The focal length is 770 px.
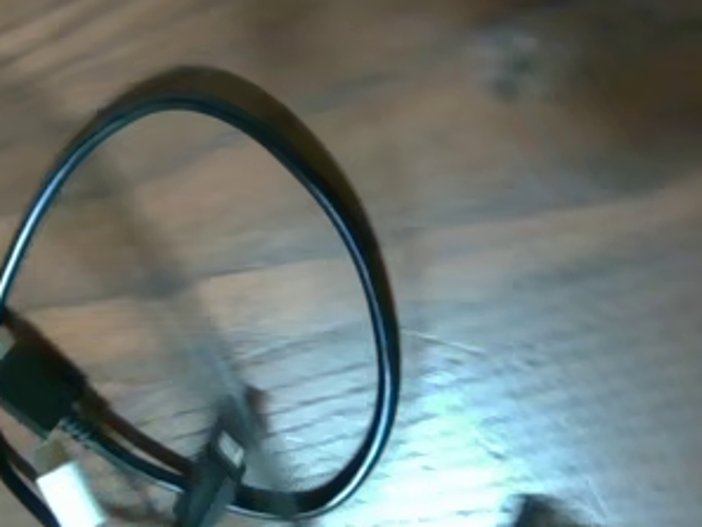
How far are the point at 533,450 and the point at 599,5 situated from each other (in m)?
0.09

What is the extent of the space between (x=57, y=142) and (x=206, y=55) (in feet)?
0.14

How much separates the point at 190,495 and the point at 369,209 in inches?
3.21

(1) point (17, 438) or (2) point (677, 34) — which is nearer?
(2) point (677, 34)

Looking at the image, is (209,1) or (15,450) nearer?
(209,1)

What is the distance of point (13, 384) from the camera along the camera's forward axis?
7.11 inches

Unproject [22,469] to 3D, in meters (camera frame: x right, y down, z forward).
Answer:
(-0.089, 0.056, 0.194)

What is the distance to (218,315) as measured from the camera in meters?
0.17

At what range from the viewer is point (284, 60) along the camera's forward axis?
159 mm

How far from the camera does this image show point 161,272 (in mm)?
174

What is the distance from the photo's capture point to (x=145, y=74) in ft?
0.54

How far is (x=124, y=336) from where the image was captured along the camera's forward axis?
180 millimetres

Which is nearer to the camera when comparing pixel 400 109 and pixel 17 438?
pixel 400 109

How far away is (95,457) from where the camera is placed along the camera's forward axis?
18.9 centimetres

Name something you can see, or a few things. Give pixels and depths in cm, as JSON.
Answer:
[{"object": "white plug", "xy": [83, 514], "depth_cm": 17.9}]

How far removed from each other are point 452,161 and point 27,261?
4.06 inches

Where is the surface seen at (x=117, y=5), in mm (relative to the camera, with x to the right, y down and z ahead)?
(-50, -56, 162)

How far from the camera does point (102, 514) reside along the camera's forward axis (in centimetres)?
19.1
